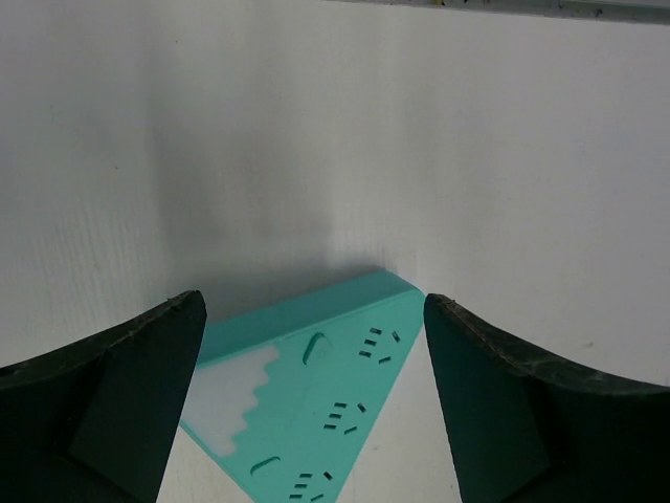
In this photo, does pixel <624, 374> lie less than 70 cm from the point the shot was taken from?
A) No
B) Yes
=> B
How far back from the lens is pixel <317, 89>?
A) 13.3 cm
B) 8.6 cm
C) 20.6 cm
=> C
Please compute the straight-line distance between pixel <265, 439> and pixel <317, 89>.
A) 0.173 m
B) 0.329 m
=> A
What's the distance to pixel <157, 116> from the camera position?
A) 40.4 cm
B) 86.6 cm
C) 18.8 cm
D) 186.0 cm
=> C
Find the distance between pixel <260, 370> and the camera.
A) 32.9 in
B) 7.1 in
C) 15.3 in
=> B
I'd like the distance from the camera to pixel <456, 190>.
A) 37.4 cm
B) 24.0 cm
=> B
